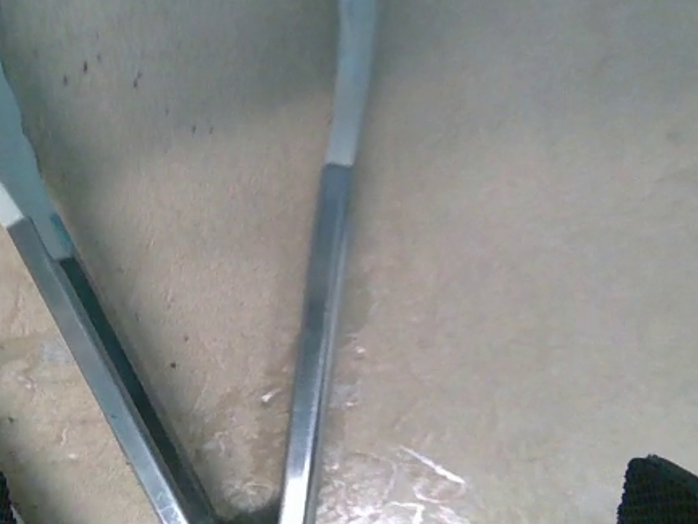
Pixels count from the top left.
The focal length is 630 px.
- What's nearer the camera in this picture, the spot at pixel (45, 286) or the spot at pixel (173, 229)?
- The spot at pixel (45, 286).
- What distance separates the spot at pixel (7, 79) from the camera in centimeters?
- 17.1 centimeters.
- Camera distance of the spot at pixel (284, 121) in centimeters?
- 17.9 centimeters.
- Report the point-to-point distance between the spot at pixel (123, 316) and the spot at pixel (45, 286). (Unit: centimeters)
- 2.8 centimeters.
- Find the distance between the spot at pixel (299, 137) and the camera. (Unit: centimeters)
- 17.9 centimeters.
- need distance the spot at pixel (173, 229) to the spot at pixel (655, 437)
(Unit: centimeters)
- 15.4 centimeters.
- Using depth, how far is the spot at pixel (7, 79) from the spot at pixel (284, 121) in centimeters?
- 7.9 centimeters.
